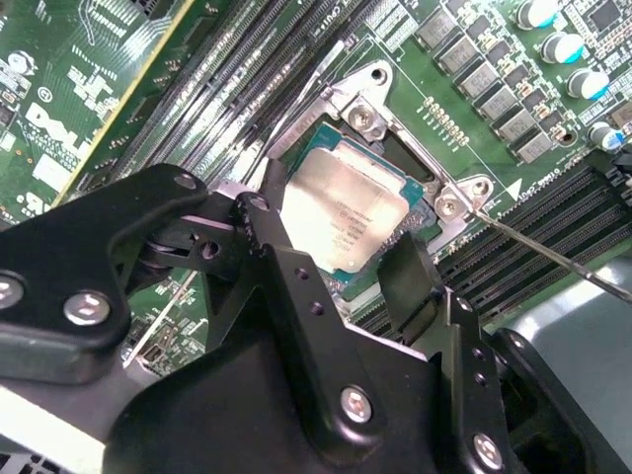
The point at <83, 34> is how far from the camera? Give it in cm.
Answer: around 13.1 cm
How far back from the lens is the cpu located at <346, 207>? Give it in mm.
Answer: around 146 mm
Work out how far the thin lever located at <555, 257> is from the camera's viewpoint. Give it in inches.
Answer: around 4.3 in
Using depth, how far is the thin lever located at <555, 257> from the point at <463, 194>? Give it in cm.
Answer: around 4.4 cm
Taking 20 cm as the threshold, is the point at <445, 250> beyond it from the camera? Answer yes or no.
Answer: no
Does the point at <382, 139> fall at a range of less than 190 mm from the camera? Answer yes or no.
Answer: yes
